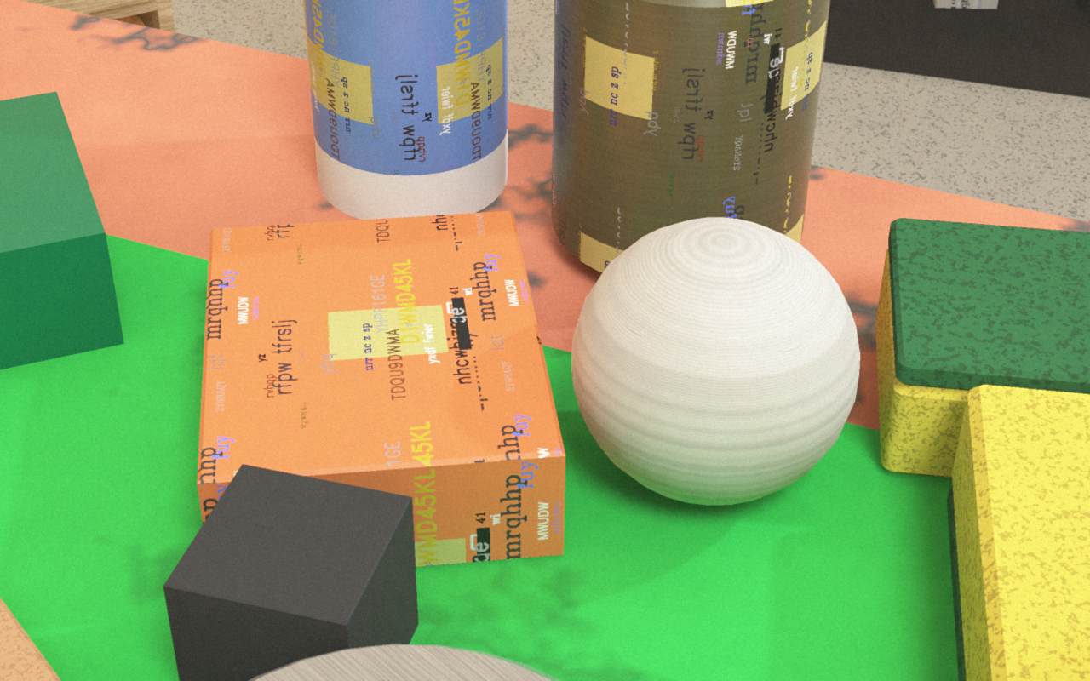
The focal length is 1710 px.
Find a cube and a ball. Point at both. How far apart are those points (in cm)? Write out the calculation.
Cube: pixel (291, 575), depth ≈ 28.5 cm
Ball: pixel (715, 361), depth ≈ 31.2 cm
Difference across the image ≈ 8.1 cm
Depth difference = 31.2 − 28.5 = 2.7 cm
Straight-line distance = √(difference across the image² + depth difference²) = √(8.1² + 2.7²) = 8.5 cm
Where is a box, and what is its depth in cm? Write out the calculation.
Location: (388, 374)
Edge pixels: (201, 404), (549, 383)
Apparent size = √((549 − 201)² + (404 − 383)²) = 349 px
Real size ≈ 6.8 cm
Depth = focal length × real size ÷ apparent size = 1710 × 6.8 ÷ 349 = 33.3 cm
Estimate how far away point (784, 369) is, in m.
0.313
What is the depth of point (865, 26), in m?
2.149
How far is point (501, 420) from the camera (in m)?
0.327
